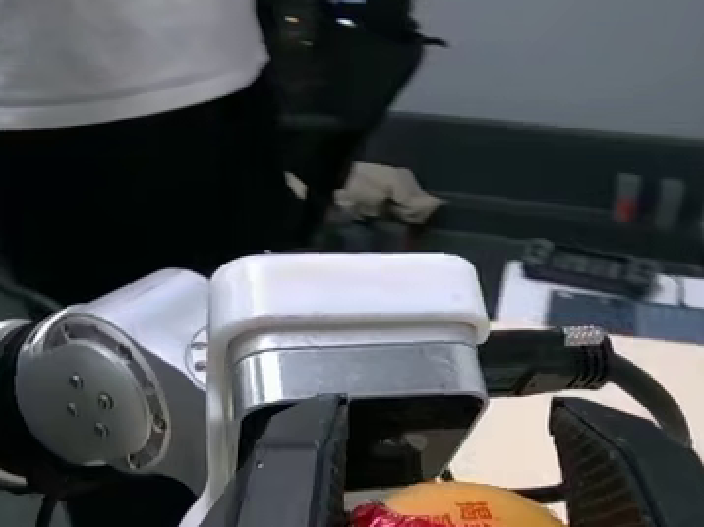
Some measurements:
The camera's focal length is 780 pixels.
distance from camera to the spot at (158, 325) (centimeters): 26
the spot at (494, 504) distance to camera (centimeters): 8
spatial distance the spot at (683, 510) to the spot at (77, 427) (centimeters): 24
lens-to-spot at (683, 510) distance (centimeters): 7
